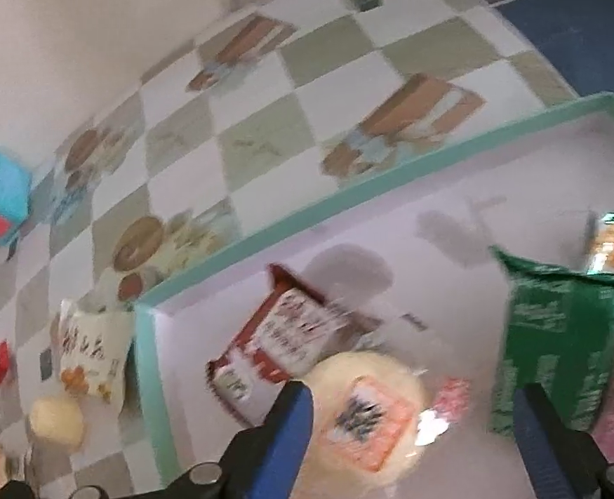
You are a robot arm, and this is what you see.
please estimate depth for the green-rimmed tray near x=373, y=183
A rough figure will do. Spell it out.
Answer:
Eight inches.
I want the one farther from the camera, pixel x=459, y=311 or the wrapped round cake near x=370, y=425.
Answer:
Pixel x=459, y=311.
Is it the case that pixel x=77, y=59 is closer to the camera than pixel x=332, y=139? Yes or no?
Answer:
No.
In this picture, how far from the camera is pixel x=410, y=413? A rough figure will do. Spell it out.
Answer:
Six inches.
